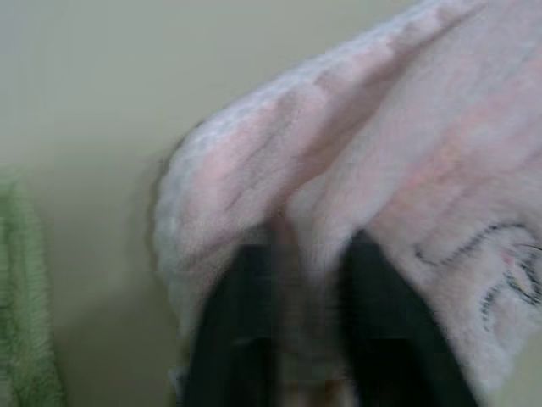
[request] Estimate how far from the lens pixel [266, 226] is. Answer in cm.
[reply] 10 centimetres from the camera.
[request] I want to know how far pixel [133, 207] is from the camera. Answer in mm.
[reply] Around 106 millimetres.
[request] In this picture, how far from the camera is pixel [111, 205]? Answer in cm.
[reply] About 11 centimetres from the camera.
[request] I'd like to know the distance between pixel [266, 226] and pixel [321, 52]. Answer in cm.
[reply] Close to 8 centimetres.
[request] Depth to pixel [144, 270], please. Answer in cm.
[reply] 10 centimetres from the camera.
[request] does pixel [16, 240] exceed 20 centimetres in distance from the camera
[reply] no
